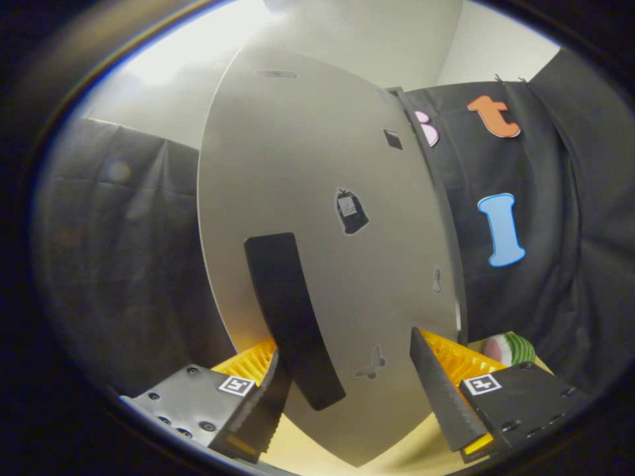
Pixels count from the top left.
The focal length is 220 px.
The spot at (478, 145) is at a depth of 0.626m.
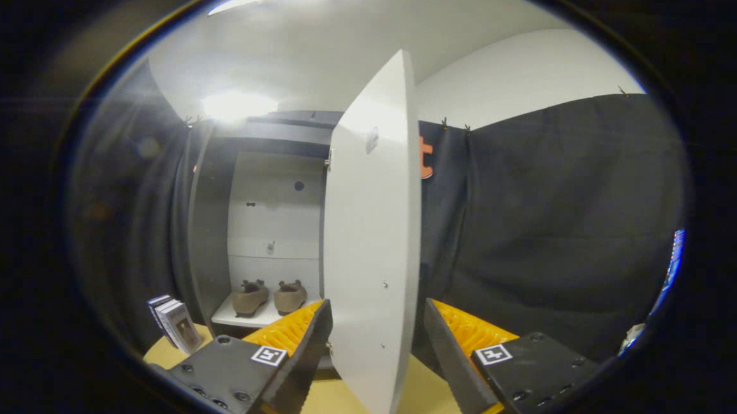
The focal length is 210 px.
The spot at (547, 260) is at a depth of 0.575m.
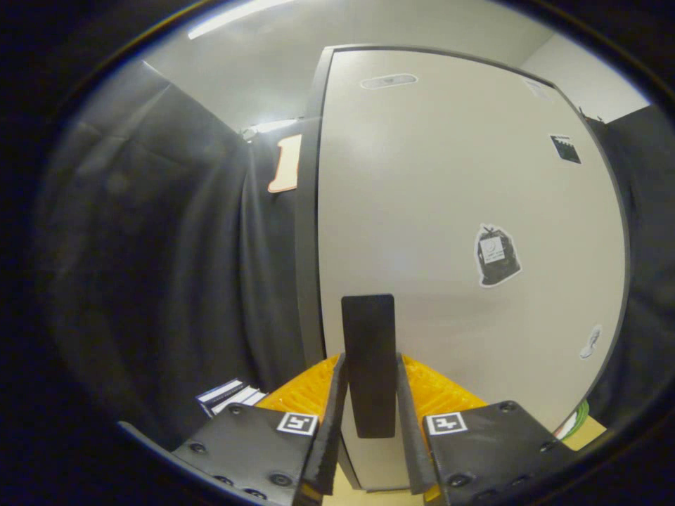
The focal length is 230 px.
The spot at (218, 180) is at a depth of 0.802m.
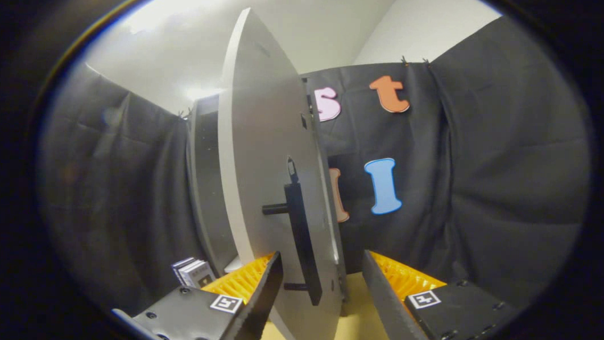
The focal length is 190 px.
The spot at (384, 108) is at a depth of 0.898m.
